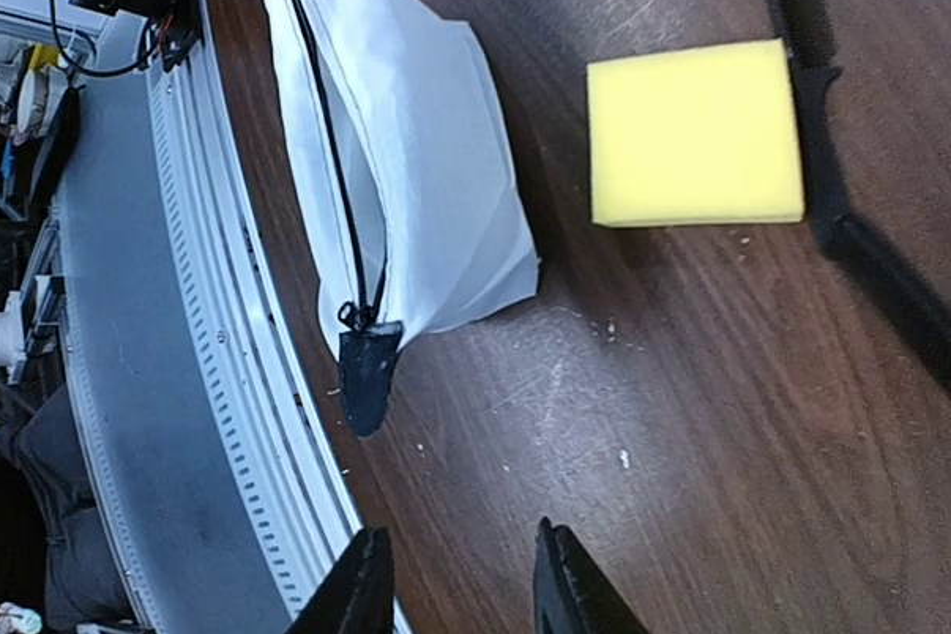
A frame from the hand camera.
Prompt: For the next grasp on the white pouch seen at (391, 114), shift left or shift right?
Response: left

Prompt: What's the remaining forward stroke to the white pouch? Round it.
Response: ~14 cm

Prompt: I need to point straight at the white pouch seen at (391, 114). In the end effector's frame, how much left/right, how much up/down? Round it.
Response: 3 cm to the left, 6 cm up

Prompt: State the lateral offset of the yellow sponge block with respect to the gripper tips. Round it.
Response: 9 cm to the right

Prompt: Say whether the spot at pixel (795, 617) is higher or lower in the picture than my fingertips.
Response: lower

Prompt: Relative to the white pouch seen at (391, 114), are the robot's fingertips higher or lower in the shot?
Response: lower

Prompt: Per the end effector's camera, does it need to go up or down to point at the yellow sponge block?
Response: up

